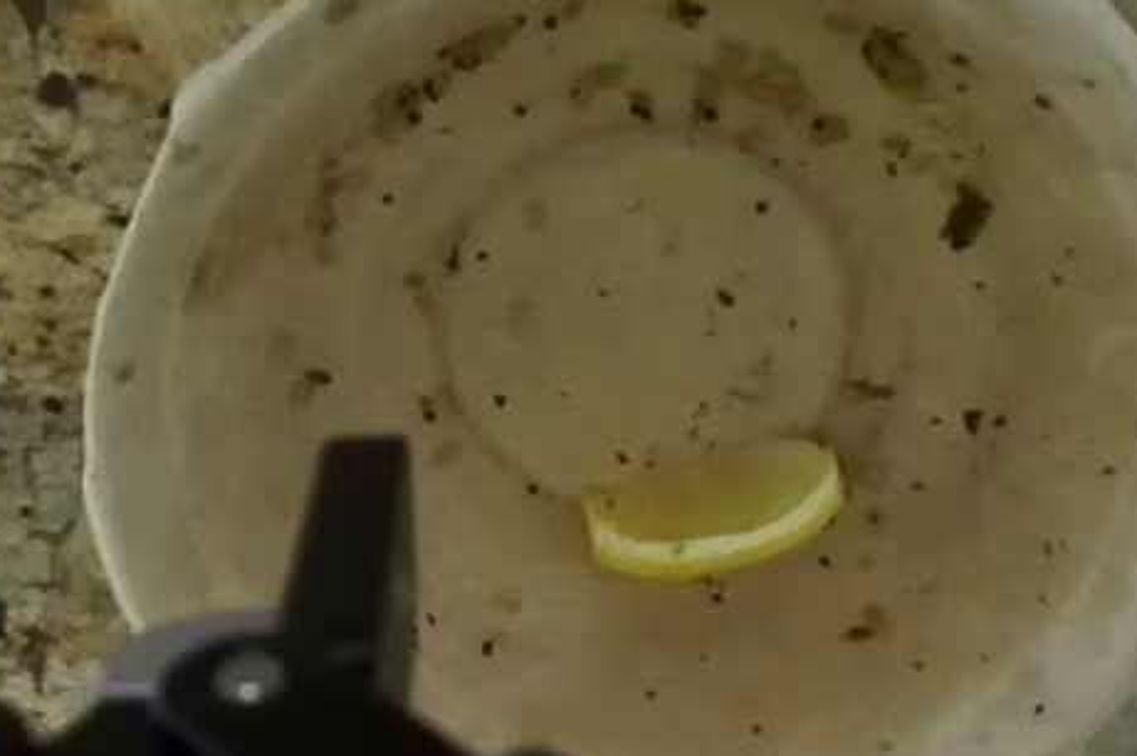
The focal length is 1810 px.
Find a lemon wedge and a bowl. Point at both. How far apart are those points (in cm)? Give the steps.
Lemon wedge: at (720, 512), depth ≈ 37.2 cm
Bowl: at (698, 161), depth ≈ 35.9 cm
Gap in the image plane ≈ 7.1 cm
Depth gap = 37.2 - 35.9 = 1.3 cm
Straight-line distance = √(gap in the image plane² + depth gap²) = √(7.1² + 1.3²) = 7.2 cm
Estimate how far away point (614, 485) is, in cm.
38.3
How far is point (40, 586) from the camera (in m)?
0.395
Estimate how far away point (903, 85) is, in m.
0.339
